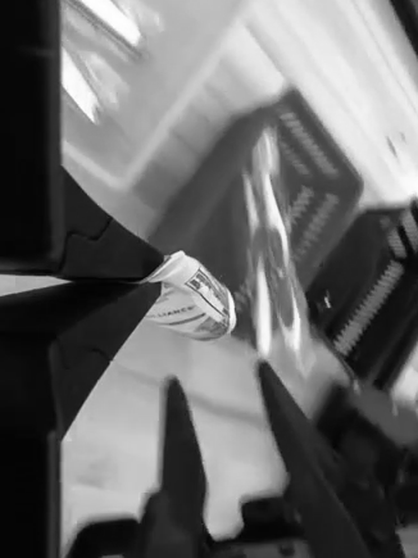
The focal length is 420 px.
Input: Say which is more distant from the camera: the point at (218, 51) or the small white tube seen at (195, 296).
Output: The point at (218, 51).
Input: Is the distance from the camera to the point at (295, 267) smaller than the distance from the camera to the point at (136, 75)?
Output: No.
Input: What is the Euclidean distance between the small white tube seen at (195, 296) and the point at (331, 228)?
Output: 22.5 centimetres.
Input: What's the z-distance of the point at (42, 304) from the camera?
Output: 7.7 centimetres.
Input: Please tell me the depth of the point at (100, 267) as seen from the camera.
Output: 7.3 centimetres.
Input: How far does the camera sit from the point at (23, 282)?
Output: 25.8 centimetres.
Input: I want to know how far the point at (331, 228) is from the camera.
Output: 32.1 centimetres.
